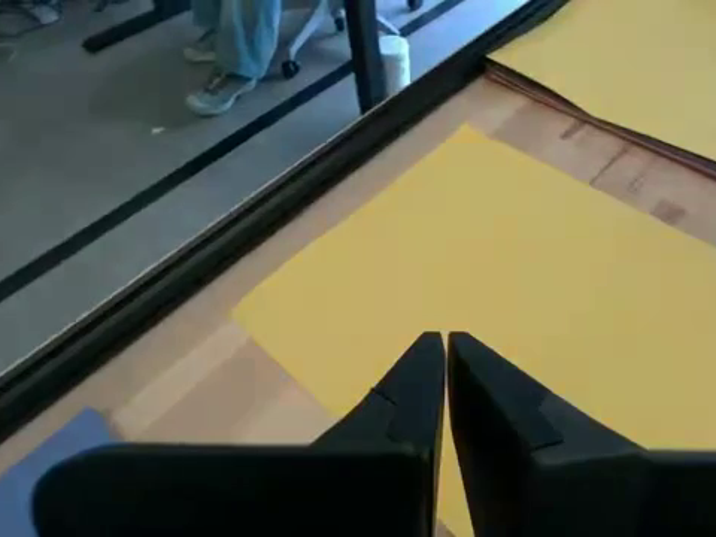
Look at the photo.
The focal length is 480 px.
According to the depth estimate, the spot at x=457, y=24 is 200.2 centimeters from the camera.
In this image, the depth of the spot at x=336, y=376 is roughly 26.9 centimeters.
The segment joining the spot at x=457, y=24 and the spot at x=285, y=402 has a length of 210.5 centimeters.
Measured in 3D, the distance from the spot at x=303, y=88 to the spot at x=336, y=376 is 177.3 centimeters.
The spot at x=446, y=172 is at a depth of 35.6 centimeters.
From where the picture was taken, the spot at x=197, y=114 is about 185.0 centimeters away.
